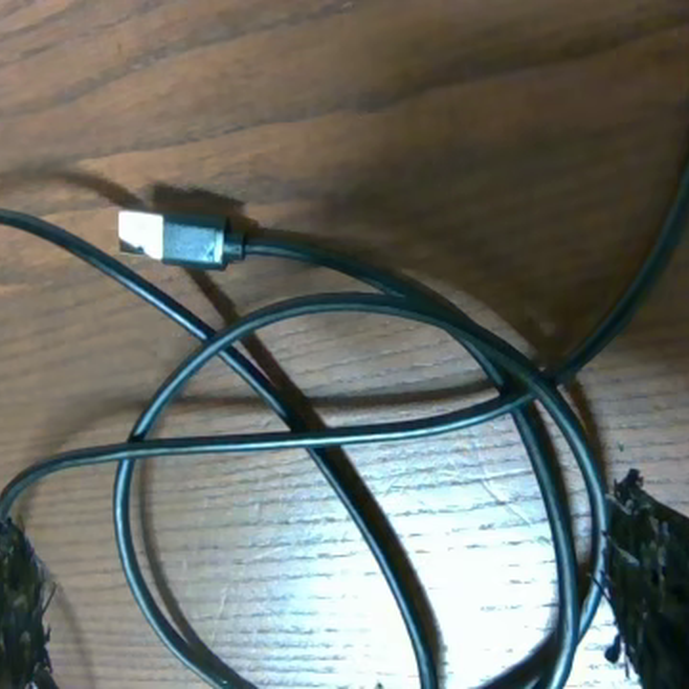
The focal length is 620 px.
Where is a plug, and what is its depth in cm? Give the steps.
Pixel: (184, 240)
Edge pixels: (119, 236), (240, 244)
Apparent size = sqrt((240 - 119)^2 + (244 - 236)^2) = 121 px
Real size: about 3.4 cm
Depth = focal length * real size / apparent size = 620 * 3.4 / 121 = 17.4 cm
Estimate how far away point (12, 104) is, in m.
0.19
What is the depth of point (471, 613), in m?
0.16
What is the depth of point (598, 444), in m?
0.14
